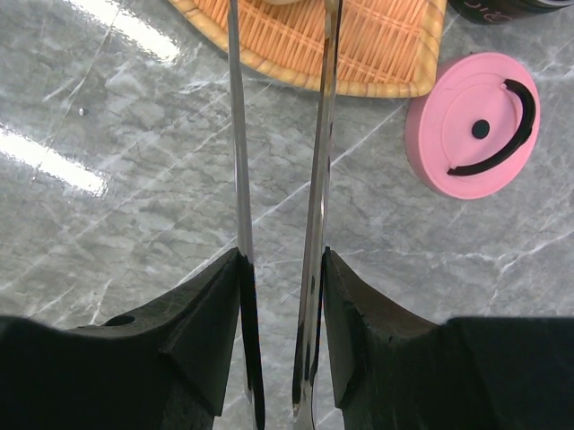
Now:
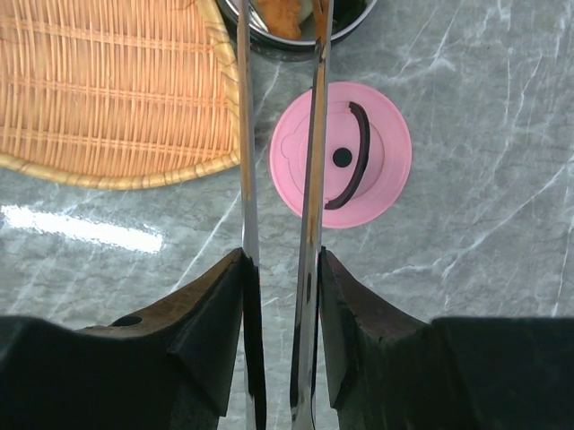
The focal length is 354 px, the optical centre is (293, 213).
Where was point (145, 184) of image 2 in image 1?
[309, 83]
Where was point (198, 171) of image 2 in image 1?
[369, 90]
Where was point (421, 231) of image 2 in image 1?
[500, 224]
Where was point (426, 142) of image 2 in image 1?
[535, 144]
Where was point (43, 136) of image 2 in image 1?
out of view
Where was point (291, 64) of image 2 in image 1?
[464, 23]
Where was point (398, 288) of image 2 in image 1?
[464, 272]
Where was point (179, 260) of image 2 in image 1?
[289, 181]
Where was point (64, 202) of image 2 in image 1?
[195, 73]
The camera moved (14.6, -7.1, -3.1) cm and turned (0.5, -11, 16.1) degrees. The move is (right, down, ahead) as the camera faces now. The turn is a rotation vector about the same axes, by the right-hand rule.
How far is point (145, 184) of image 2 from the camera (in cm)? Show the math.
Same point in image 1: (309, 83)
Lens distortion: small
With the camera's turn undone = (309, 83) rotated by (-0.5, 11, -16.1) degrees = (340, 75)
Parallax in x = 340 - 145 = 195 px
Pixels from centre = 340 - 293 = 47 px
Depth = (focal length · move right - pixels from centre · move ahead) / parallax = (354 · 14.6 - 47 · (-3.1)) / 195 = (5168.4 - (-145.7)) / 195 = 5314.1 / 195 = 27.3 cm
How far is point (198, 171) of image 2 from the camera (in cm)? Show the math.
Same point in image 1: (369, 90)
Lens distortion: small
With the camera's turn undone = (369, 90) rotated by (-0.5, 11, -16.1) degrees = (403, 60)
Parallax in x = 403 - 198 = 205 px
Pixels from centre = 403 - 293 = 110 px
Depth = (focal length · move right - pixels from centre · move ahead) / parallax = (354 · 14.6 - 110 · (-3.1)) / 205 = (5168.4 - (-341)) / 205 = 5509.4 / 205 = 26.9 cm
